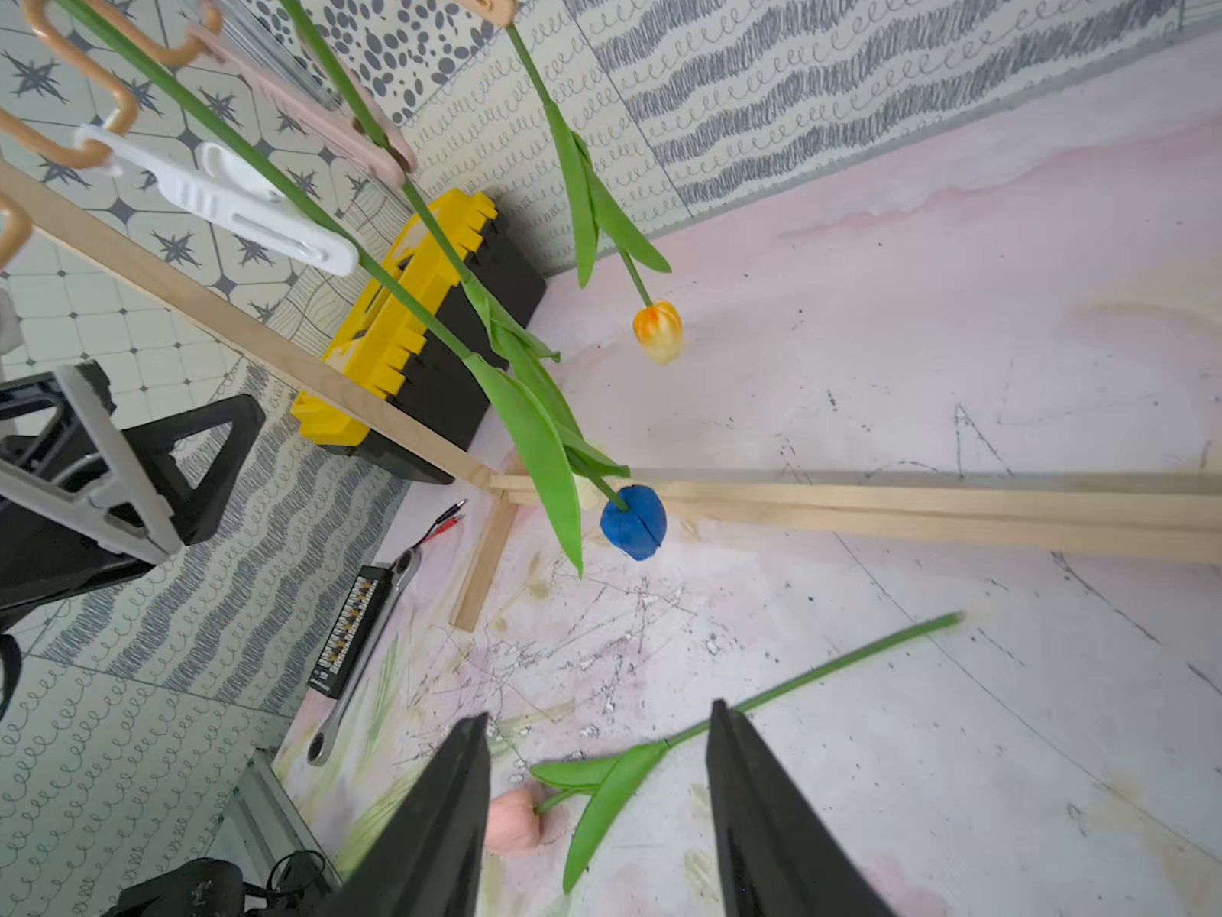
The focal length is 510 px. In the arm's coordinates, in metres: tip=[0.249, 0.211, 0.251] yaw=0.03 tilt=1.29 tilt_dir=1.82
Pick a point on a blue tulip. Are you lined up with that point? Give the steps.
Blue tulip: pixel (632, 529)
Spot straight below the gripper: (905, 876)
Gap right in the picture ≈ -0.063 m
Gap up in the picture ≈ 0.136 m
Picture right, in the arm's axes = (cos(yaw), sin(yaw)) = (cos(0.03), sin(0.03)) = (1.000, 0.030)
Picture up, in the arm's axes = (-sin(yaw), cos(yaw)) = (-0.030, 1.000)
Move = gap right × picture right + gap up × picture up = -0.063 × (1.000, 0.030) + 0.136 × (-0.030, 1.000) = (-0.067, 0.134) m
Goal = tip + move = (0.249, 0.211) + (-0.067, 0.134) = (0.182, 0.345) m
Length of the move = √((-0.067)² + 0.134²) = 0.150 m
Lined up (within 0.02 m)? 0.150 ≥ 0.02, so no
